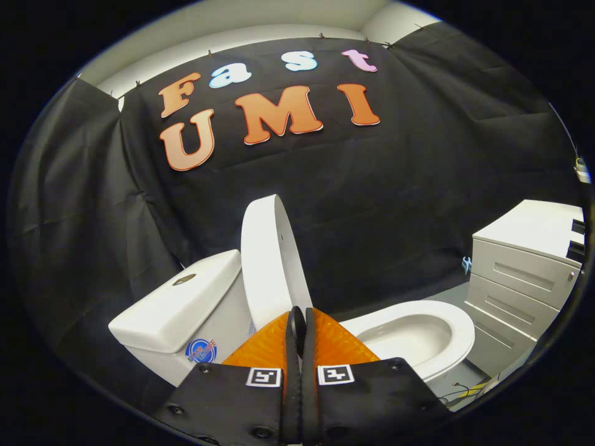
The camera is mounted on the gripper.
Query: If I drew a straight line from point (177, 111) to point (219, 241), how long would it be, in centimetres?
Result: about 85.5 centimetres
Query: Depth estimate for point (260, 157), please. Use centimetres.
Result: about 89.0 centimetres
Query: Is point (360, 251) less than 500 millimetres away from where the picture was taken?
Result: no
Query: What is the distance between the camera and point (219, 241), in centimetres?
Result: about 93.8 centimetres
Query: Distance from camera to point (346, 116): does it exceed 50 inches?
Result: no
